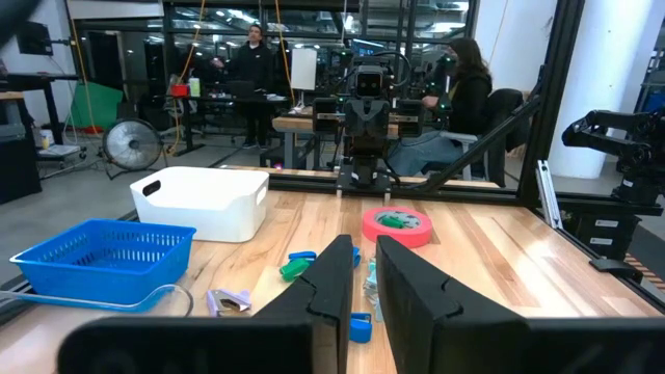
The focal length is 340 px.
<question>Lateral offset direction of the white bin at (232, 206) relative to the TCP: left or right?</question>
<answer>Left</answer>
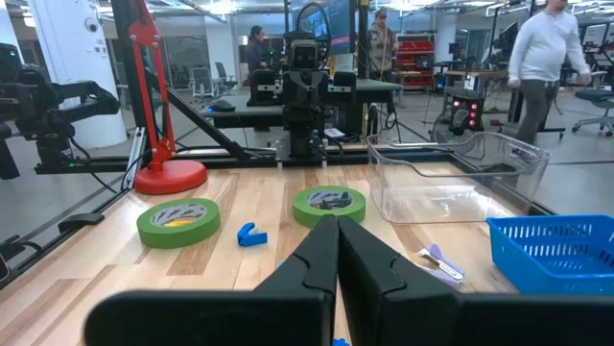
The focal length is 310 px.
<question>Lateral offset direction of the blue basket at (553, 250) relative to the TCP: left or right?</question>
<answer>Right</answer>
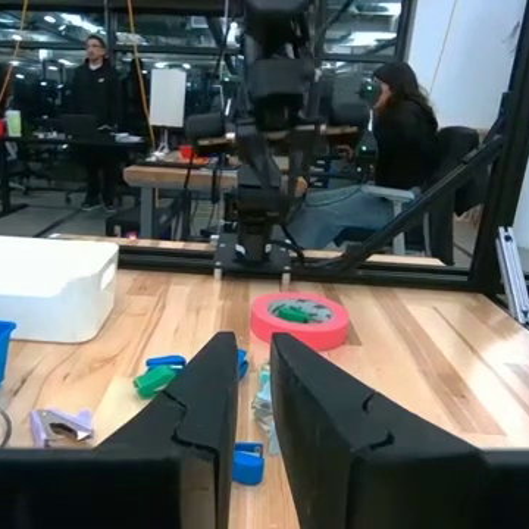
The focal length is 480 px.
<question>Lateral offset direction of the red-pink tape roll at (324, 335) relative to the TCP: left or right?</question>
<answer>Right</answer>
